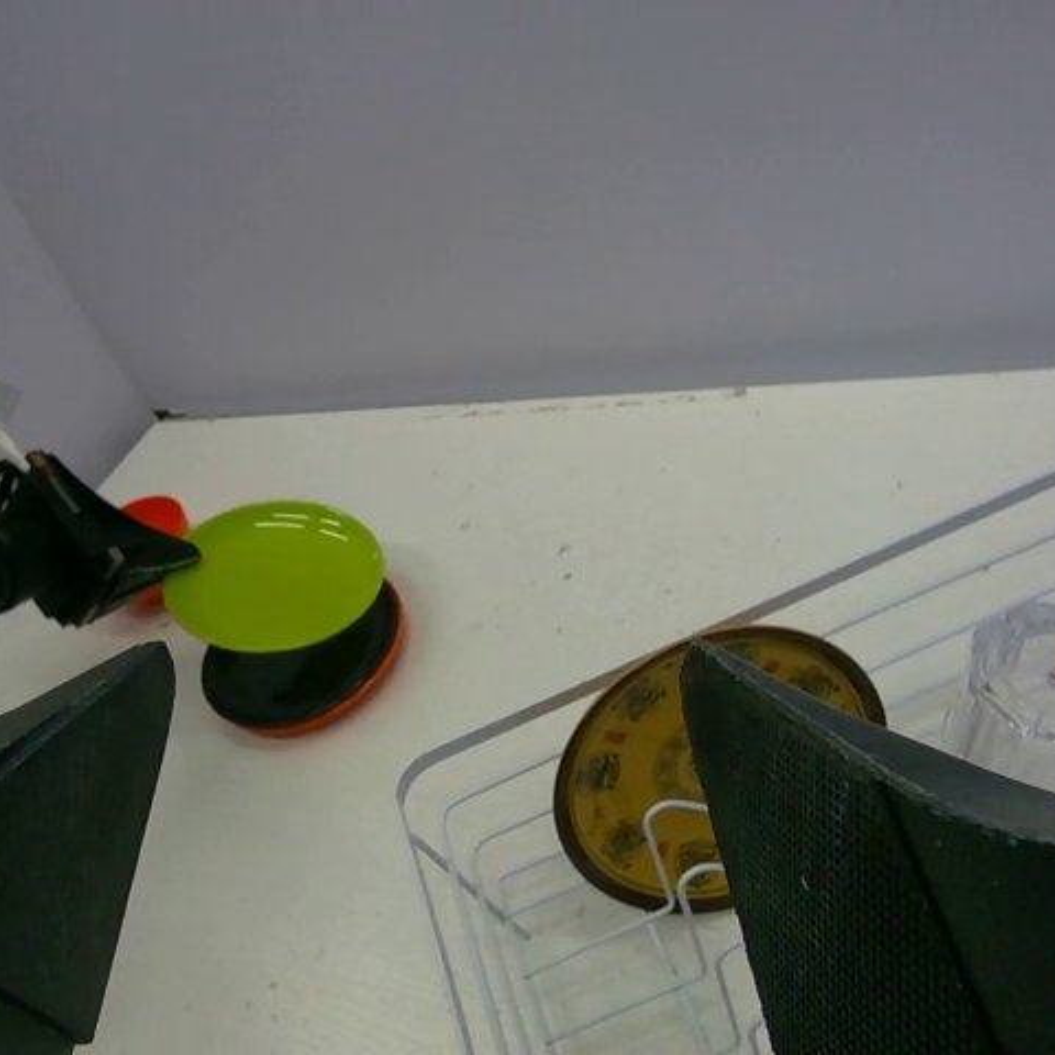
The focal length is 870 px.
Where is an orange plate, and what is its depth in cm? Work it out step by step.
Location: (376, 656)
Edges: (211, 707), (399, 639)
Size in the image = sqrt((399 - 211)^2 + (707 - 639)^2) = 200 px
Real size ≈ 13.8 cm
Depth = focal length * real size / size in the image = 870 * 13.8 / 200 = 60.0 cm
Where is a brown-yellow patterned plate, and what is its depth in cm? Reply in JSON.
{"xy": [642, 759], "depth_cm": 37.8}
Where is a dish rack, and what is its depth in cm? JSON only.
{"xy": [456, 878], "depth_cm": 46.2}
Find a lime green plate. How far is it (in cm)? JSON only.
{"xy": [273, 572], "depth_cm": 61.3}
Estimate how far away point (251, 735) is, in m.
0.594
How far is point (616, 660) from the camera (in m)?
0.534
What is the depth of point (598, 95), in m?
0.585
